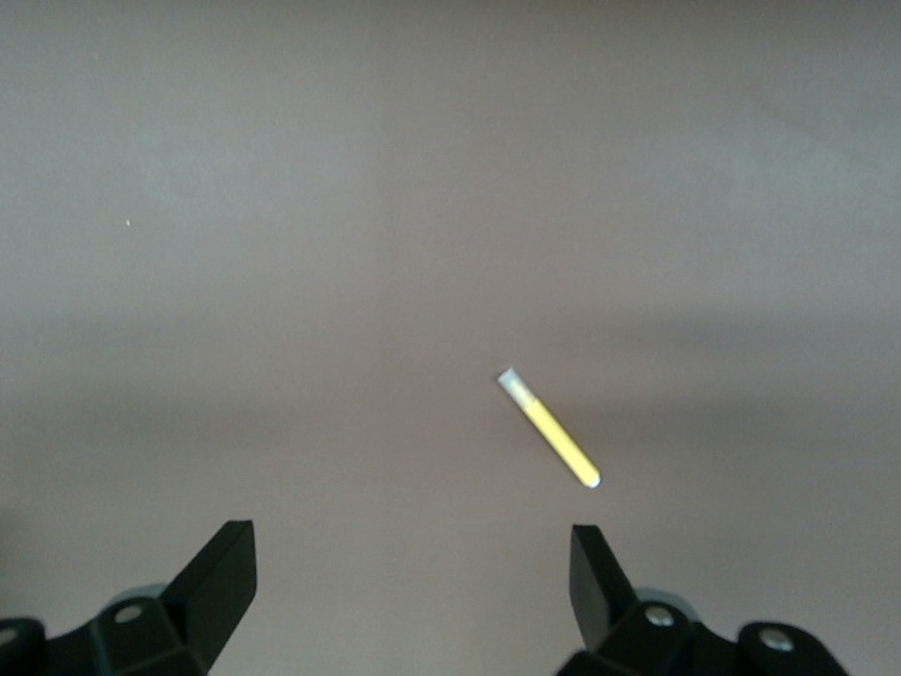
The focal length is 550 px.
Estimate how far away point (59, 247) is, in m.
0.47
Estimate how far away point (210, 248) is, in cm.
46.8
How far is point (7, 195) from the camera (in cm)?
46.3
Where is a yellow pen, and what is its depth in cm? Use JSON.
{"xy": [537, 411], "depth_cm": 48.6}
